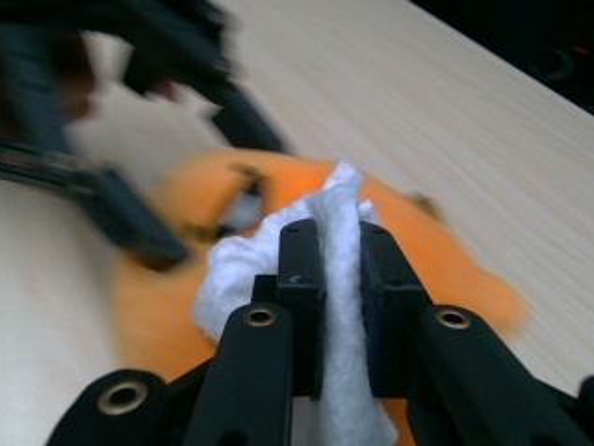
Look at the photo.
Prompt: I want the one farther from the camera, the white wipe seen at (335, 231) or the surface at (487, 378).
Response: the white wipe seen at (335, 231)

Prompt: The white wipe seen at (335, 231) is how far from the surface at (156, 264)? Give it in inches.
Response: ~1.9 inches

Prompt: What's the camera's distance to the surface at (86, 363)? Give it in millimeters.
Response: ~172 millimeters

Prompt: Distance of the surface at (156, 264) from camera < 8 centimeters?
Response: nope

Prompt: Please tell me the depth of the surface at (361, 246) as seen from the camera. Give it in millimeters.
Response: ~93 millimeters

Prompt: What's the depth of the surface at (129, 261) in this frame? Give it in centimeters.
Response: ~11.1 centimeters

